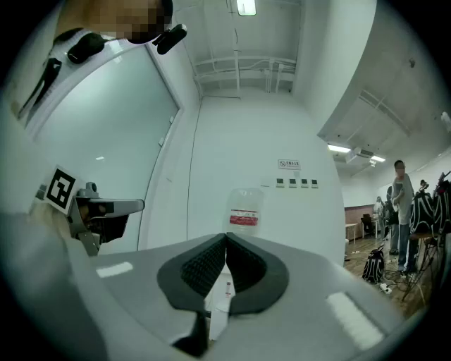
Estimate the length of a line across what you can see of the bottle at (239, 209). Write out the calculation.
Physical span ≈ 24.7 cm
Edge pixels: (227, 208), (260, 212)
Span in pixels = √((260 − 227)² + (212 − 208)²) = 33 px
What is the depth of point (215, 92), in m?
1.753
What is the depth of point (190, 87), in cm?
135.6
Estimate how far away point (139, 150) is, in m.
0.742
